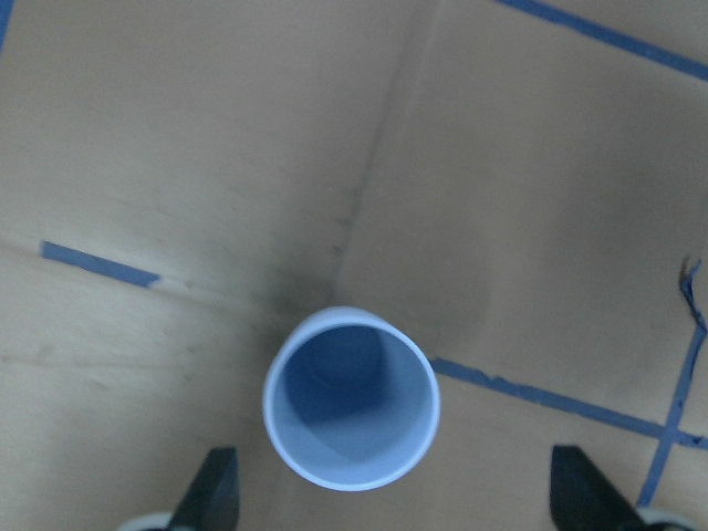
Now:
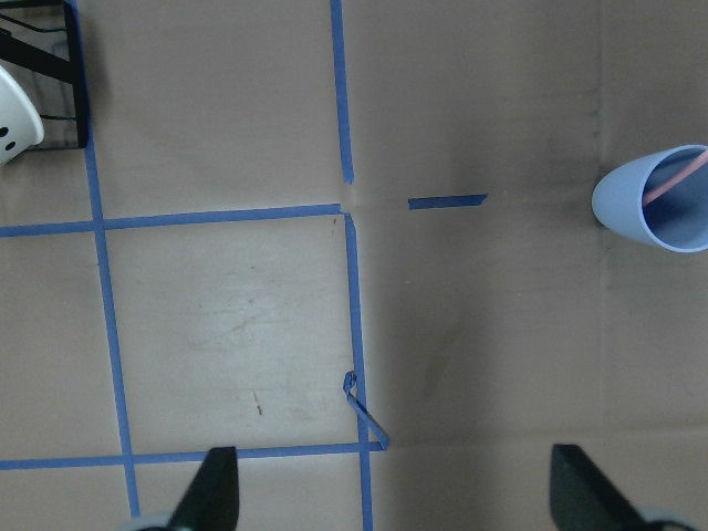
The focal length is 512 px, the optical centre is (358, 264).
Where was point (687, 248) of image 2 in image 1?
[328, 477]
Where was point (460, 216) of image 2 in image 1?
[113, 292]
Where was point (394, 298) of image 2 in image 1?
out of view
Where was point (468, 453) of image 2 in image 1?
out of view
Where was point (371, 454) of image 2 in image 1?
out of view
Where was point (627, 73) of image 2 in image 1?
[404, 185]
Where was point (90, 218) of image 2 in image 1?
out of view
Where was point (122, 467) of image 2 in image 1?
out of view
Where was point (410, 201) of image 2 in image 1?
[46, 245]
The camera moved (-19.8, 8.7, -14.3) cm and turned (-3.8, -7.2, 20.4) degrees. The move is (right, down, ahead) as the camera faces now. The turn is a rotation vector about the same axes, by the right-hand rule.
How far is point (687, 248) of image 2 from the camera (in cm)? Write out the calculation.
In image 1: (328, 477)
Lens distortion: small
With the camera's turn undone = (328, 477) rotated by (3.8, 7.2, -20.4) degrees = (460, 427)
Shift in x = 460 − 687 = -227 px
Pixels from centre = 460 − 358 = 102 px
Depth = (focal length × move right − pixels from centre × move ahead) ÷ shift = (512 × (-19.8) − 102 × (-14.3)) ÷ (-227) = (-10137.6 − (-1458.6)) ÷ (-227) = -8679 ÷ (-227) = 38.2 cm
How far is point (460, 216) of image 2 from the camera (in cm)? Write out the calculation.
In image 1: (113, 292)
Lens distortion: small
With the camera's turn undone = (113, 292) rotated by (3.8, 7.2, -20.4) degrees = (206, 326)
Shift in x = 206 − 460 = -254 px
Pixels from centre = 206 − 358 = -152 px
Depth = (focal length × move right − pixels from centre × move ahead) ÷ shift = (512 × (-19.8) − (-152) × (-14.3)) ÷ (-254) = (-10137.6 − 2173.6) ÷ (-254) = -12311.2 ÷ (-254) = 48.5 cm
